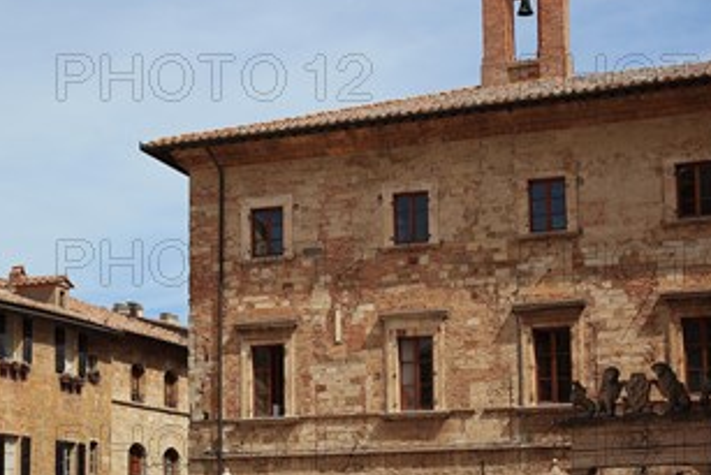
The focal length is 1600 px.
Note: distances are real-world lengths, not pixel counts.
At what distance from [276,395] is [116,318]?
1657 cm

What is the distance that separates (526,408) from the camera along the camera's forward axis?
102 feet

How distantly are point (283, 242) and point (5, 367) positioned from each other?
11.4m

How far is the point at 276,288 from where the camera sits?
1317 inches

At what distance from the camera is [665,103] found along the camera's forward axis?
31119mm

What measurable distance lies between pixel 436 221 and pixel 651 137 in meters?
4.55

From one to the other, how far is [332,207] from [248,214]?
1.90 m

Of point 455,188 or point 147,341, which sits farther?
point 147,341

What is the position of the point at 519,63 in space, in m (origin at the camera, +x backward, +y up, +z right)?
(-36.10, 3.86, 3.65)

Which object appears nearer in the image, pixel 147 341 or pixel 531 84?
pixel 531 84

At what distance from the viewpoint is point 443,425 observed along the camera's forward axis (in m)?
31.7

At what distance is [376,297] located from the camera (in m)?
32.7

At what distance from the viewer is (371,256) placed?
3295 centimetres

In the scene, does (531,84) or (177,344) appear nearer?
(531,84)

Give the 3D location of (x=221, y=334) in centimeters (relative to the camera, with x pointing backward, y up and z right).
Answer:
(-3362, -205, -284)

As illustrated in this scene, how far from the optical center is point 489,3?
36.4 meters

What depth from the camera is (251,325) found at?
33322 millimetres

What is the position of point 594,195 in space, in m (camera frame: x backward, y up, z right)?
(-31.60, 0.81, 4.66)

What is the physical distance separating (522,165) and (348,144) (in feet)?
12.2

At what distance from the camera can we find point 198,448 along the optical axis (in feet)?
109

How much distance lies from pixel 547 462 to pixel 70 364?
17621 mm
